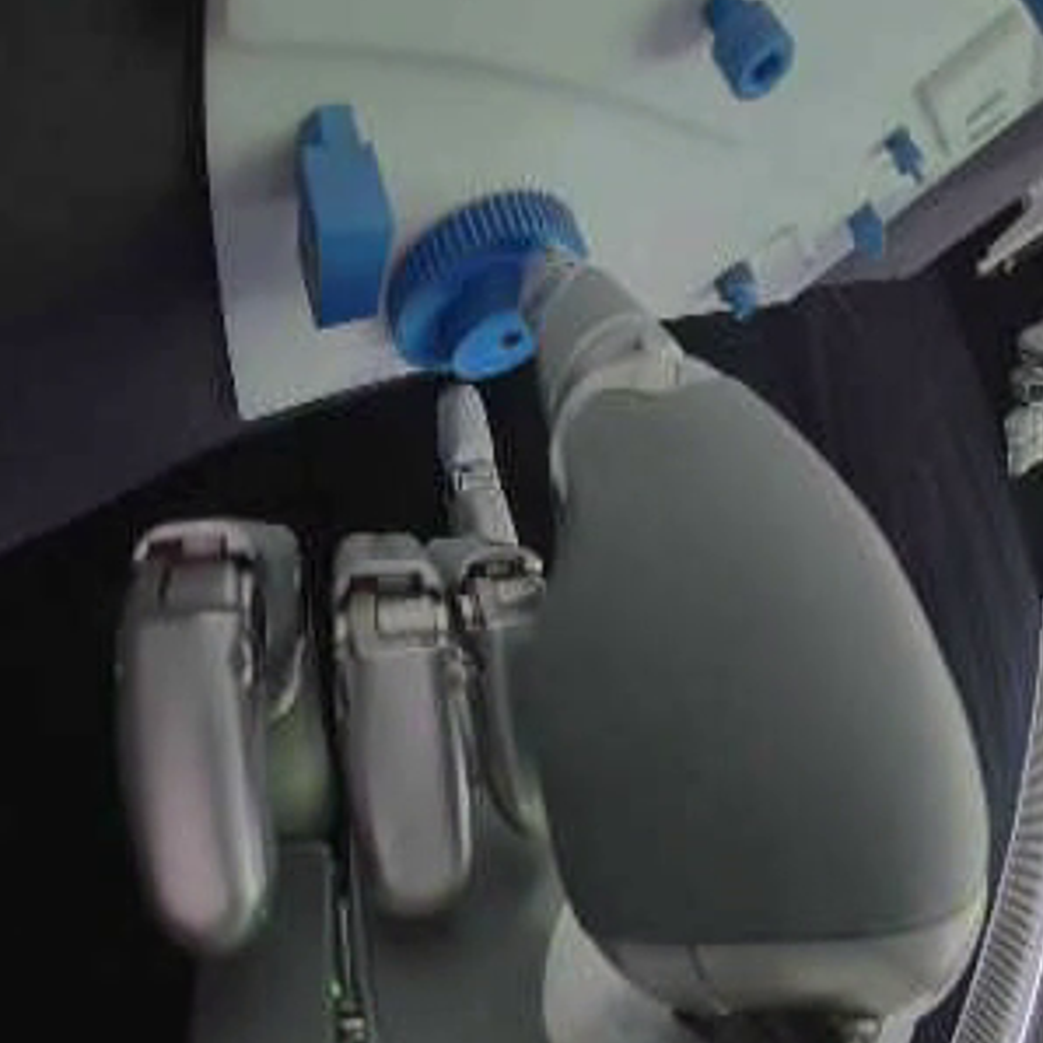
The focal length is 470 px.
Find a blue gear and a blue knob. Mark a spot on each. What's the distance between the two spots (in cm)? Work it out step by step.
Blue gear: at (453, 299), depth: about 12.5 cm
Blue knob: at (750, 43), depth: about 6.5 cm
Offset across the image: about 6.8 cm
Depth offset = 12.5 - 6.5 = 6.0 cm
Straight-line distance = sqrt(offset across the image^2 + depth offset^2) = sqrt(6.8^2 + 6.0^2) = 9.1 cm
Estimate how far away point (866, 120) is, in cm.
15.5
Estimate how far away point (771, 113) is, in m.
0.131
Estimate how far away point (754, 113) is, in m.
0.127
